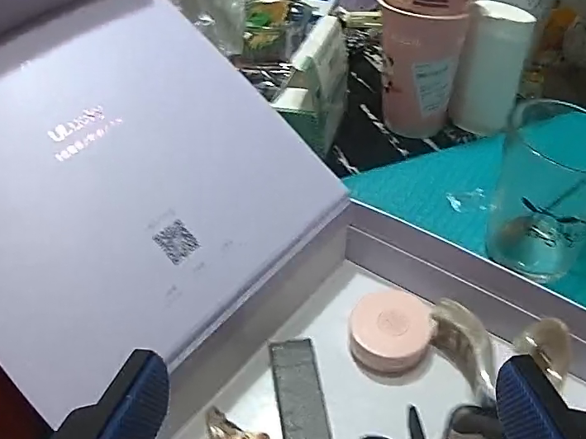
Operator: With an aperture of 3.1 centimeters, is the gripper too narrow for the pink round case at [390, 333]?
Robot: Yes
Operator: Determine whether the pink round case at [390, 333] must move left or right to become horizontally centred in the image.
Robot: left
